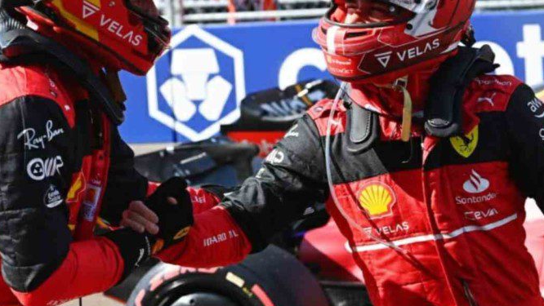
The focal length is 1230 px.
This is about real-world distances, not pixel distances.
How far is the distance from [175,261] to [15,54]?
77 centimetres

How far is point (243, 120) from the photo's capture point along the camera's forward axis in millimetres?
6884

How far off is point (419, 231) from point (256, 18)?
938 centimetres

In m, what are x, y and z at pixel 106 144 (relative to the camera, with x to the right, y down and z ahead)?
(-0.41, -0.02, 3.04)

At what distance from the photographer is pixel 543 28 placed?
1127cm

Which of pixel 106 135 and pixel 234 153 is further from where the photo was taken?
pixel 234 153

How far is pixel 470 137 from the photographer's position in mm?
2973

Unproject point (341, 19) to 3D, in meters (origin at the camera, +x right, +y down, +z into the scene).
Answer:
(0.18, -0.34, 3.17)

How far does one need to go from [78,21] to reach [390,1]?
2.54 ft

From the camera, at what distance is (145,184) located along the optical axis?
3379 millimetres

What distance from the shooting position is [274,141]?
678cm

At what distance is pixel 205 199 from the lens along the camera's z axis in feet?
11.6

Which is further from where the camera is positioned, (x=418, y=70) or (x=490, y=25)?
(x=490, y=25)

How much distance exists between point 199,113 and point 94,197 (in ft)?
29.0

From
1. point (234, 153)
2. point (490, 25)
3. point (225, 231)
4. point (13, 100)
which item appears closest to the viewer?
point (13, 100)

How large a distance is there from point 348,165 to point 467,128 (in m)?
0.32

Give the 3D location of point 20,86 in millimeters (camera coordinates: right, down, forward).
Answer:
(-567, -149, 2757)

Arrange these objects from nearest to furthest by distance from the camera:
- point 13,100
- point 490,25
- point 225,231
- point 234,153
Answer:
point 13,100 → point 225,231 → point 234,153 → point 490,25

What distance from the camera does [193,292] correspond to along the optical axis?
511cm

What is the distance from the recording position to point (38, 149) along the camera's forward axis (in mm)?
2685

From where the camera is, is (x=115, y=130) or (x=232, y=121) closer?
(x=115, y=130)

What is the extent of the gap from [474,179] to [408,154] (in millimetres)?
175

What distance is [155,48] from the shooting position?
3.19 m
